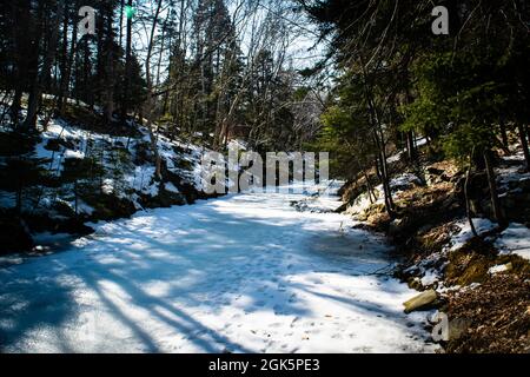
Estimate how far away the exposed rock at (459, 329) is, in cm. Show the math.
Edges: (456, 318), (456, 339)
Physical size ≈ 25.0 cm
Size in the image = 339 - 318 = 21 px
Focal length ≈ 340 px
Depth = focal length * physical size / size in the image = 340 * 25.0 / 21 = 404.8 cm
